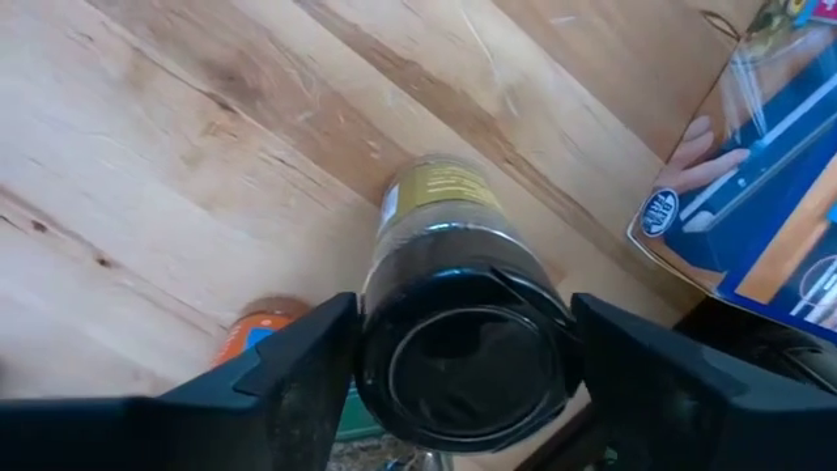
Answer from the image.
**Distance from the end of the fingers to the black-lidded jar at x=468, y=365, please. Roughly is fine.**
about 2 centimetres

